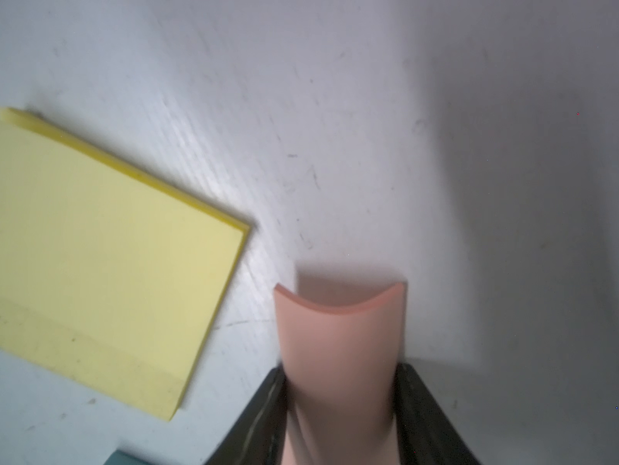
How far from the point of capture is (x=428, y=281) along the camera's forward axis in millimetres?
70

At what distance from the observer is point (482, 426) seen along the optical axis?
7.8cm

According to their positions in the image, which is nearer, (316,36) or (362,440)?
(316,36)

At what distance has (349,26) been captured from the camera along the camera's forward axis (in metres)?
0.06

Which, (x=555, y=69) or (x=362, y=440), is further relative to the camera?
(x=362, y=440)

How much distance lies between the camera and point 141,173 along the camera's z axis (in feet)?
0.24

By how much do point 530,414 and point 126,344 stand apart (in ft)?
0.42

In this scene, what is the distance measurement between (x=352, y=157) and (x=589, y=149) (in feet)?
0.19

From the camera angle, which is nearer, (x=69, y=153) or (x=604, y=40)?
(x=604, y=40)

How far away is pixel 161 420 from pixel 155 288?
4.6 cm

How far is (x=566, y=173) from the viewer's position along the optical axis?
59mm

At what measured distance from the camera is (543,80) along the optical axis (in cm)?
5.6

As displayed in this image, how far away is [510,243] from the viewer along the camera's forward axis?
65mm

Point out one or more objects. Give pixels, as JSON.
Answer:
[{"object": "pink sticky note", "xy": [339, 330]}]

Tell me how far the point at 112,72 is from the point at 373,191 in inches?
2.78

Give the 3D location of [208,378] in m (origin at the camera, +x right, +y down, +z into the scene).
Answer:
(-0.032, 0.043, 0.087)

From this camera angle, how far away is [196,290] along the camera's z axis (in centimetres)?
7.9

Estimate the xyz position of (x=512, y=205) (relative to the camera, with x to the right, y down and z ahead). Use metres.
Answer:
(0.054, -0.007, 0.063)
